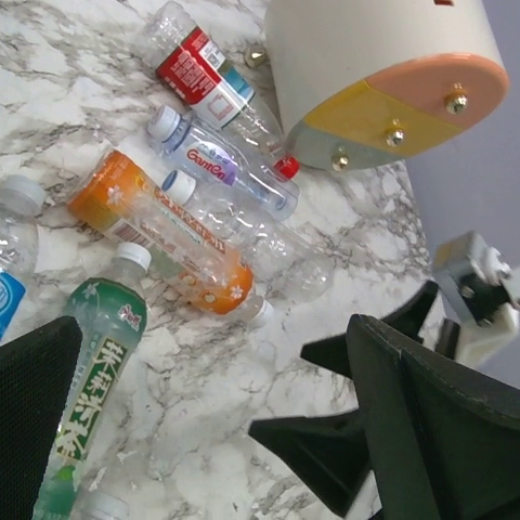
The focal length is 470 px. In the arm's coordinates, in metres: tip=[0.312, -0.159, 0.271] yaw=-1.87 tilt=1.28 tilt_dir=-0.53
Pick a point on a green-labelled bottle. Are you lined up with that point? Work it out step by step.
Green-labelled bottle: pixel (107, 309)
Going straight down, the gripper lands at: (0, 379)
Error right in the image ≈ 0.051 m
Error up in the image ≈ 0.049 m
Image right, in the arm's axes = (cos(yaw), sin(yaw)) = (cos(-1.87), sin(-1.87)) = (-0.295, -0.956)
Image up, in the arm's axes = (-sin(yaw), cos(yaw)) = (0.956, -0.295)
Move = error right × image right + error up × image up = 0.051 × (-0.295, -0.956) + 0.049 × (0.956, -0.295) = (0.032, -0.063) m
New position = tip + move = (0.312, -0.159) + (0.032, -0.063) = (0.344, -0.222) m
Distance to move = √(0.032² + (-0.063)²) = 0.071 m
Lined up (within 0.02 m)? 0.071 ≥ 0.02, so no
